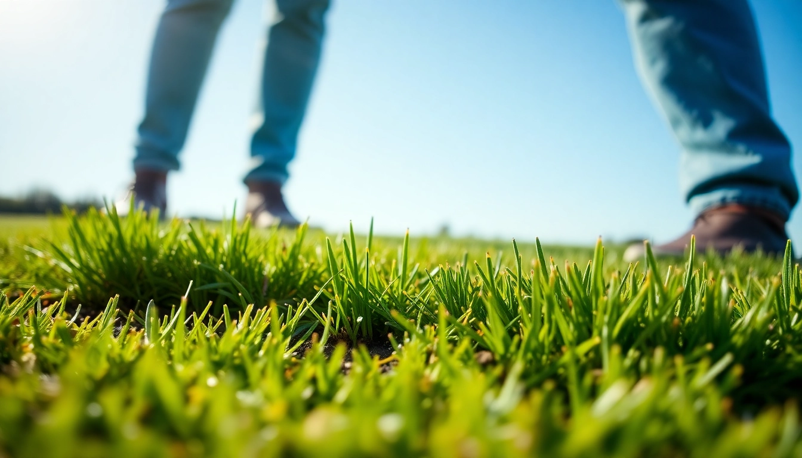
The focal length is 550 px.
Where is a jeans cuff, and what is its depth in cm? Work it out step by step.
Location: (743, 199)
Edge pixels: (688, 199), (787, 200)
Size in pixels = √((787 - 688)² + (200 - 199)²) = 99 px
Physical size ≈ 15.0 cm
Distance = focal length × physical size / size in pixels = 550 × 15.0 / 99 = 83.3 cm
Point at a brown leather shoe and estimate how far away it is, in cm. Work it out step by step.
Location: (725, 232)
Edge pixels: (624, 252), (784, 223)
Size in pixels = √((784 - 624)² + (252 - 223)²) = 163 px
Physical size ≈ 25.1 cm
Distance = focal length × physical size / size in pixels = 550 × 25.1 / 163 = 84.7 cm
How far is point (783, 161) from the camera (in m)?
0.820
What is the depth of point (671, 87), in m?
0.868
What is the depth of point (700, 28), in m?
0.841
